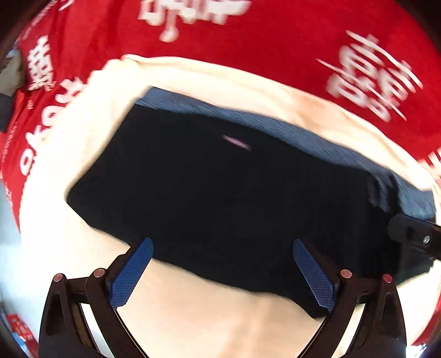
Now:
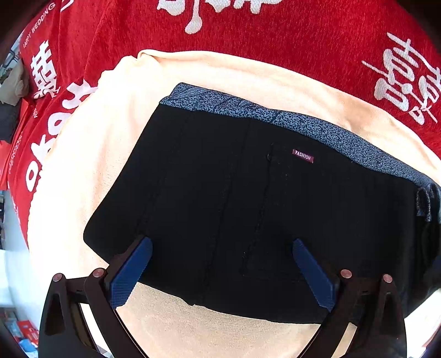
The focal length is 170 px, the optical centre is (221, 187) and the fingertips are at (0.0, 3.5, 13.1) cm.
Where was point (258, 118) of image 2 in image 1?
[216, 116]
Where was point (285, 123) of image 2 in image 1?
[241, 120]
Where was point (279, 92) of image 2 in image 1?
[237, 92]
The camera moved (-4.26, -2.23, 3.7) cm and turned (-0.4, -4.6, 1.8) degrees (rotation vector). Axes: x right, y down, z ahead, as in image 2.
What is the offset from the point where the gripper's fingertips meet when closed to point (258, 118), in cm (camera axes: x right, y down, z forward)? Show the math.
Match in image 1: (216, 116)
Lens distortion: too large to triangulate
Depth: about 18.2 cm
Right of the camera: about 4.3 cm
Down from the camera: about -8.1 cm
Offset = (right, down, depth) - fingertips = (4.3, -8.1, 18.2) - (0.0, 3.5, 13.1) = (4.3, -11.6, 5.1) cm
Between the fingers? no
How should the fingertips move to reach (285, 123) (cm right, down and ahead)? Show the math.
Match in image 1: (241, 120)
Lens distortion: too large to triangulate
Depth: about 17.7 cm
Right of the camera: about 7.5 cm
Down from the camera: about -7.5 cm
Offset = (right, down, depth) - fingertips = (7.5, -7.5, 17.7) - (0.0, 3.5, 13.1) = (7.5, -11.0, 4.6) cm
Between the fingers? no
